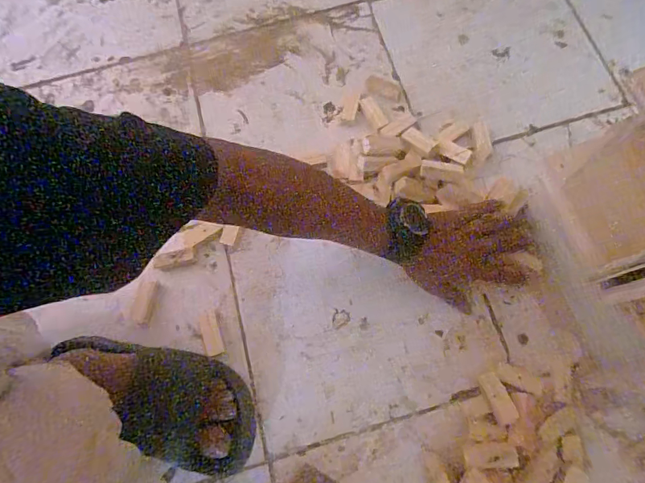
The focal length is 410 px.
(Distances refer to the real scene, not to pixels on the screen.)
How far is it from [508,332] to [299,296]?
25.8 cm

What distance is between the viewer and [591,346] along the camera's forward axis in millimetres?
450

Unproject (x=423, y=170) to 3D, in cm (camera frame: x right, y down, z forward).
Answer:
(13.0, -9.2, 51.4)

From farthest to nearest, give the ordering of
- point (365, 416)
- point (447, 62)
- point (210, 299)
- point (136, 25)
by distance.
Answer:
point (136, 25) > point (447, 62) > point (210, 299) > point (365, 416)

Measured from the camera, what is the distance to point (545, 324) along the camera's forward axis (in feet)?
1.540

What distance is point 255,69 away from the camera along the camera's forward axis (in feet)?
2.035

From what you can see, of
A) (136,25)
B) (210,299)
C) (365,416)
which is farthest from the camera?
(136,25)

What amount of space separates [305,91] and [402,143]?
0.567ft

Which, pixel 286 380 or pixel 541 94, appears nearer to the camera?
pixel 286 380

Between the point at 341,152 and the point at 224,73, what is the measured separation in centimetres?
23.3

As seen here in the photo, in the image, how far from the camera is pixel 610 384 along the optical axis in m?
0.442

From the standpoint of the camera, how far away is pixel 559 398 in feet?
1.411

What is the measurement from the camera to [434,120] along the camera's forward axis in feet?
1.836

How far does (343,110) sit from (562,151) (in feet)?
1.018

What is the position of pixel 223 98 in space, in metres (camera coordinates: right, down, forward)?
(-0.149, -0.216, 0.616)

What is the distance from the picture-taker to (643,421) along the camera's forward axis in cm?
43.0

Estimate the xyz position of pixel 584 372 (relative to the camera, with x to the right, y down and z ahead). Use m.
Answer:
(0.297, 0.148, 0.449)

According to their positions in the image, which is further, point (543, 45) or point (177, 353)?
point (543, 45)

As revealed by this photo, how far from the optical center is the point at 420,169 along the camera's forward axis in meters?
0.514

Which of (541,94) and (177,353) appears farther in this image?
(541,94)

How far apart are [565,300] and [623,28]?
441 millimetres

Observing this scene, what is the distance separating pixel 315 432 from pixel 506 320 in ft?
0.858

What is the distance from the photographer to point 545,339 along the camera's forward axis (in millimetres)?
466
